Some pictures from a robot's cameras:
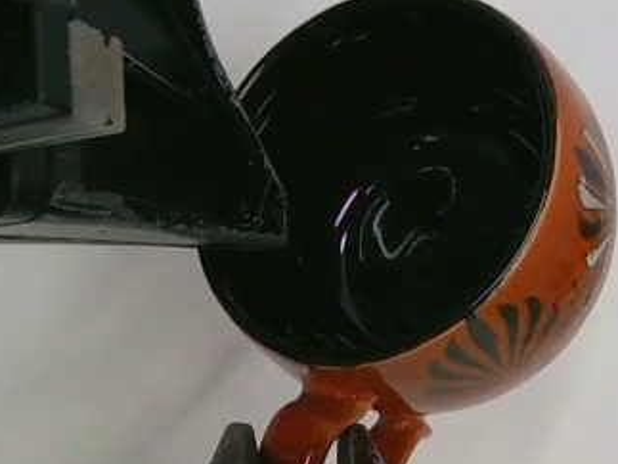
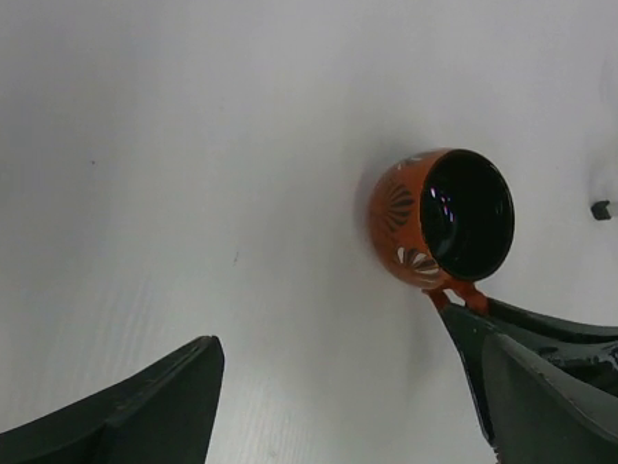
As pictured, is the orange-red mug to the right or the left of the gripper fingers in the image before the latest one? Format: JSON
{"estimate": "right"}

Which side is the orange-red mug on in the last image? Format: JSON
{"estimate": "right"}

